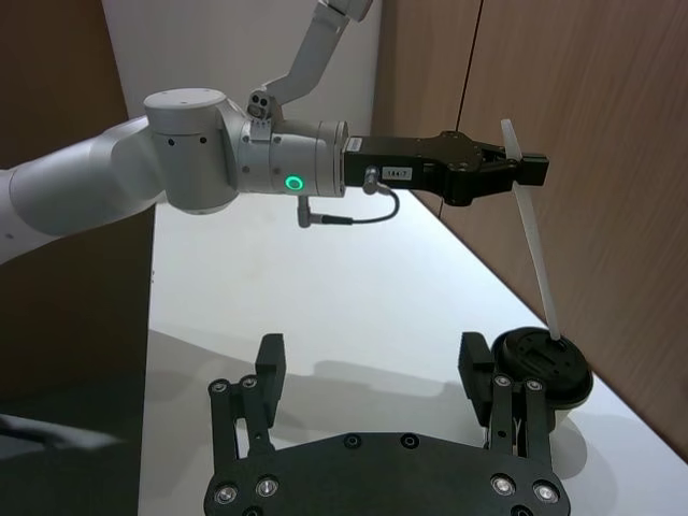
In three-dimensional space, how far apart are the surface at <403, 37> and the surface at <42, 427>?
138.7 cm

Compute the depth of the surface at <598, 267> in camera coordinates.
48.0 cm

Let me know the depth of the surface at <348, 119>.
102.6 cm

